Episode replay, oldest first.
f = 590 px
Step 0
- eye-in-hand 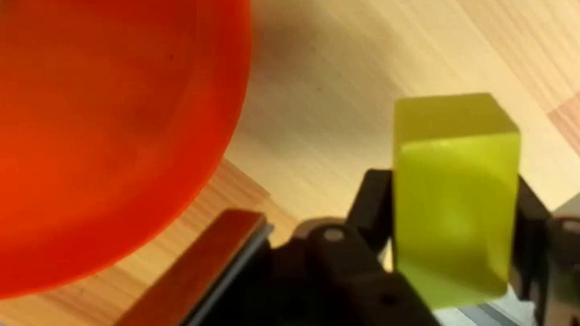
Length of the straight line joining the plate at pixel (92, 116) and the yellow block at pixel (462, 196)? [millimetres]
approx 119 mm

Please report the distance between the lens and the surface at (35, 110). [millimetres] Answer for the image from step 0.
It's about 190 mm away.

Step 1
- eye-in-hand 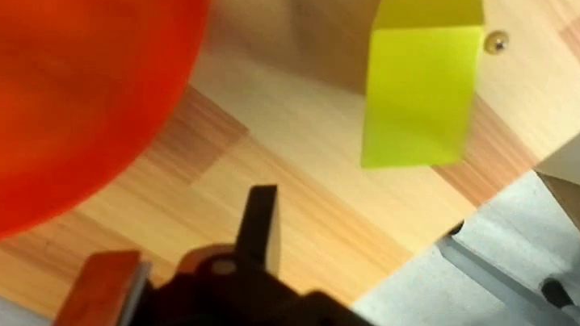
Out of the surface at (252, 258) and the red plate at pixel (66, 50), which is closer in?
The surface at (252, 258) is nearer.

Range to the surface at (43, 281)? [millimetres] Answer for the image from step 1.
Roughly 212 mm from the viewpoint.

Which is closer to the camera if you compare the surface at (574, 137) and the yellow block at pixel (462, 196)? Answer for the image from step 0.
the yellow block at pixel (462, 196)

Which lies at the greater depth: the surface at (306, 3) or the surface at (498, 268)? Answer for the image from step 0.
I think the surface at (306, 3).

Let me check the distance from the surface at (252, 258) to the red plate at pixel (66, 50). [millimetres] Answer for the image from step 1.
Somewhere around 87 mm.

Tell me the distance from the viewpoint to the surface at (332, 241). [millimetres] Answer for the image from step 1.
225 mm.

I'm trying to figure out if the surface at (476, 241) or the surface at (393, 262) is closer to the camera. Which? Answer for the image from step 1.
Going with the surface at (393, 262).

